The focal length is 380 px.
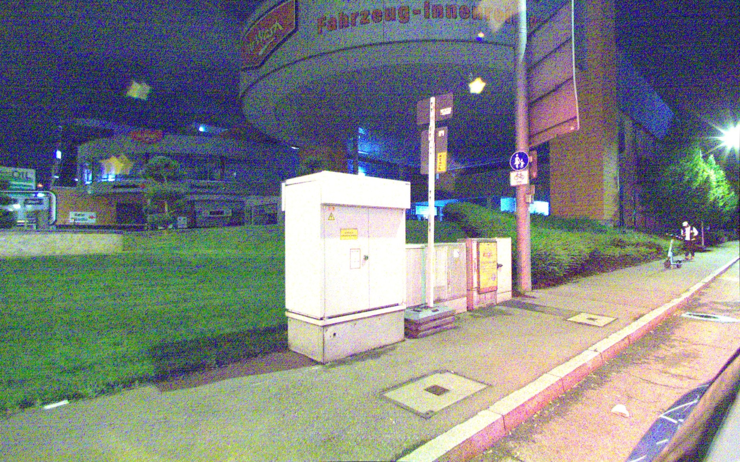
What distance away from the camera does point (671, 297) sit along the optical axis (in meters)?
7.76

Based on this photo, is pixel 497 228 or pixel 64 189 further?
pixel 64 189

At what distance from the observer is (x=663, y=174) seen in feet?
95.4

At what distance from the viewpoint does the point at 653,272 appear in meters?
12.1

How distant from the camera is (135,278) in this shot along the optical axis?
568cm

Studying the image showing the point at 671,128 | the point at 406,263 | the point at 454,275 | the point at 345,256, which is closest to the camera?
the point at 345,256

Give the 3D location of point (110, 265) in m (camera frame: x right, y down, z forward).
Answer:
(-3.97, 0.59, 5.97)

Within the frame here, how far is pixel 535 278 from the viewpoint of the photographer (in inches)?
357

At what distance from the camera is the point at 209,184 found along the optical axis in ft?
159

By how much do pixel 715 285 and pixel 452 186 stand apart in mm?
39628

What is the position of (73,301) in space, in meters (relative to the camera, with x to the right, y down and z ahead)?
(-3.59, 0.89, 4.71)

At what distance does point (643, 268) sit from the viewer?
13076mm

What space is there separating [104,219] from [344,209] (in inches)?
2509

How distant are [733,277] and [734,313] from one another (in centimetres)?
710

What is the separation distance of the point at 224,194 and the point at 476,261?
189 ft

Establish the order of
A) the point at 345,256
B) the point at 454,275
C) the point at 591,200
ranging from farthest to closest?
the point at 591,200 → the point at 454,275 → the point at 345,256

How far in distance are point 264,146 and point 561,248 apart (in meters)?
47.8

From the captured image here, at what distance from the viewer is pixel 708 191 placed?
27269 mm

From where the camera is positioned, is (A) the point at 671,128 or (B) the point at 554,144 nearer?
(B) the point at 554,144

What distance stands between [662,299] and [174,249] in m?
9.80

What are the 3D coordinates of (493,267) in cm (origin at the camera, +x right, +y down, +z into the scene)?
(231, 71, 690)

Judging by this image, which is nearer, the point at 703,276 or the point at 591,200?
the point at 703,276

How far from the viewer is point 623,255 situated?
1590cm
